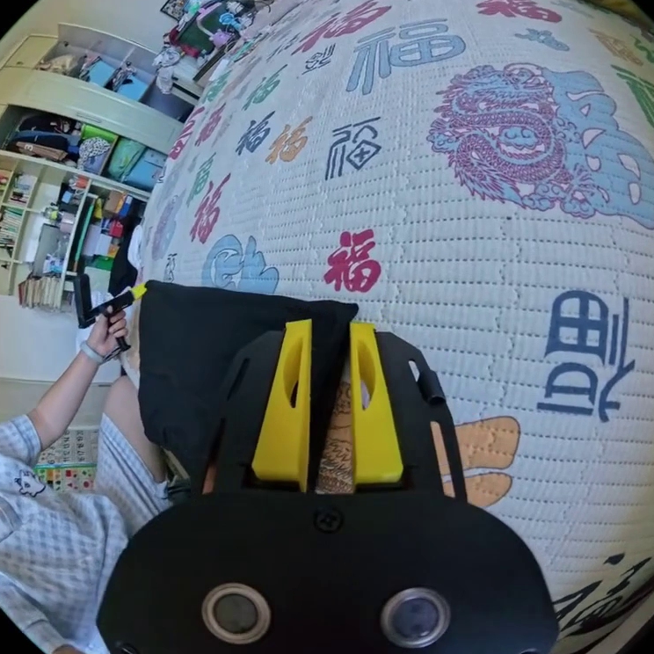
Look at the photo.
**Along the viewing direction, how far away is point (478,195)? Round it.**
About 0.12 meters from the camera.

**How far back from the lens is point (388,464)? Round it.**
It's about 0.06 meters away.

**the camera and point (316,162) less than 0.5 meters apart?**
Yes

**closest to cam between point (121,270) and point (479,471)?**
That's point (479,471).

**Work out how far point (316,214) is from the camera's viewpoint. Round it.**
Point (316,214) sits about 0.20 meters away.

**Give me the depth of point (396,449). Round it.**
Roughly 0.06 meters.

